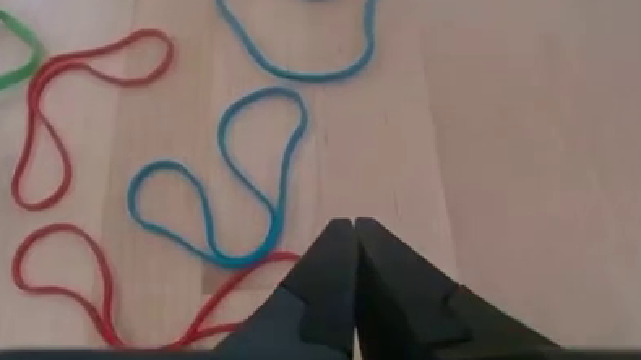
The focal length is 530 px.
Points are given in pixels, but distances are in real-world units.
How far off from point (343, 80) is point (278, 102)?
0.030 m

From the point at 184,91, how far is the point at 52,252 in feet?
0.295

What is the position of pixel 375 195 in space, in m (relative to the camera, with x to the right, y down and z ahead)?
(0.021, 0.006, 0.202)

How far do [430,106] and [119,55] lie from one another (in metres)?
0.154

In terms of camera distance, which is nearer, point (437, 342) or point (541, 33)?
point (437, 342)

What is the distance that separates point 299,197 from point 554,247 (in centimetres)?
9.2

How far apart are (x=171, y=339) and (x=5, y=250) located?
9.1 centimetres

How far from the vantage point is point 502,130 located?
8.02 inches

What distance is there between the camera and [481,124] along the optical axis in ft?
0.677

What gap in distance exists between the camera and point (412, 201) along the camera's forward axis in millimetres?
198

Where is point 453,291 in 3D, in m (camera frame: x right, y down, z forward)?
(0.019, 0.016, 0.076)

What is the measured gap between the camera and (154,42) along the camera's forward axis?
10.10 inches

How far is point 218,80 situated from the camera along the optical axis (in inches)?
9.42

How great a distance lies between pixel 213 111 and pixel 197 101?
0.010m

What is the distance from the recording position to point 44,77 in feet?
0.855

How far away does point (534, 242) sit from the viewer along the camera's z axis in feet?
0.604

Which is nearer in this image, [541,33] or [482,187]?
[482,187]

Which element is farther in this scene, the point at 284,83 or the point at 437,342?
the point at 284,83

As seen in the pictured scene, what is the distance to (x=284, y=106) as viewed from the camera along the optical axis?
22.6 centimetres

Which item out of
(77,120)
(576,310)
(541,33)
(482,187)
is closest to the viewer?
(576,310)

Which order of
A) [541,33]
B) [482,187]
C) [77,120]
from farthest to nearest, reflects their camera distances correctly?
[77,120]
[541,33]
[482,187]

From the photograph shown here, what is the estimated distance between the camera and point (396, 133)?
21.1cm

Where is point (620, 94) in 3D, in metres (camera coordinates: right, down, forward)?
(0.112, -0.032, 0.201)
